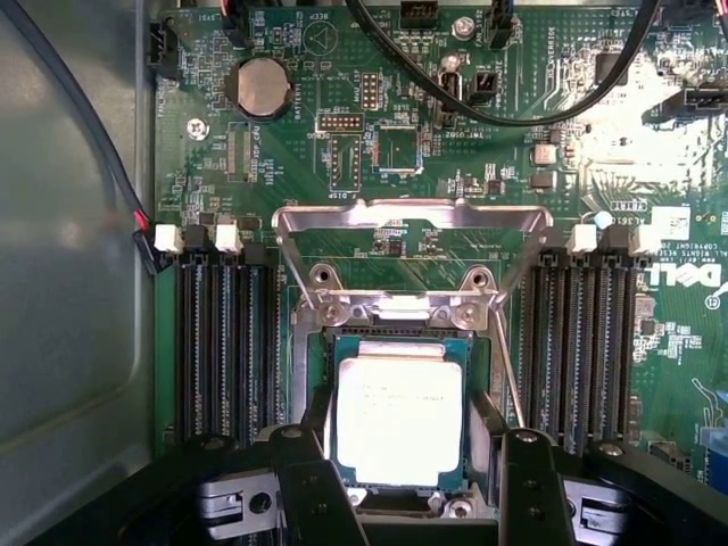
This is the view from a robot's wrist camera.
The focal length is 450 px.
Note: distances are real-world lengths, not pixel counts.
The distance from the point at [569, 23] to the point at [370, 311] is 0.12 meters.
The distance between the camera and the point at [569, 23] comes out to 0.16 meters.
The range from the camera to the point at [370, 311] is 0.16 meters.
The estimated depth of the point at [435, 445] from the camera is 0.15 meters.
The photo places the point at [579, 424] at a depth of 0.16 meters.
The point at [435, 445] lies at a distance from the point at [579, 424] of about 0.05 meters.
